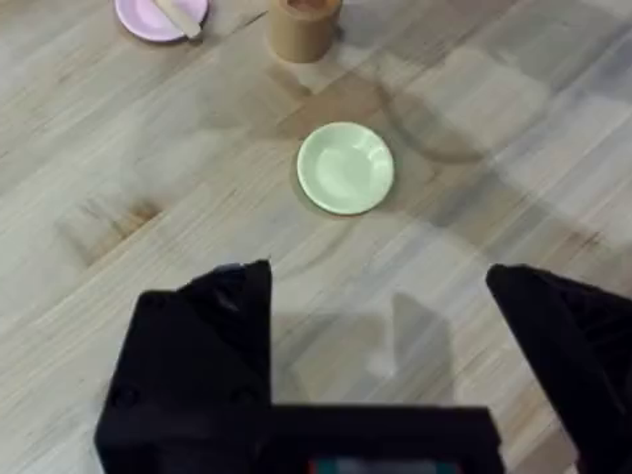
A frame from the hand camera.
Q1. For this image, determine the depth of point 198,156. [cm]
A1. 39.2 centimetres

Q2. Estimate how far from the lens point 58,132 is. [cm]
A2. 38.1 centimetres

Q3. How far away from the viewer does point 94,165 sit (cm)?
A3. 37.9 centimetres

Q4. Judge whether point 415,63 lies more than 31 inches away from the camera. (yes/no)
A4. no

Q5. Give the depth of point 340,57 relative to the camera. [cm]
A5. 43.2 centimetres

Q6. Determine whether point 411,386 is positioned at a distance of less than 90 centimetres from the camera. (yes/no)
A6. yes

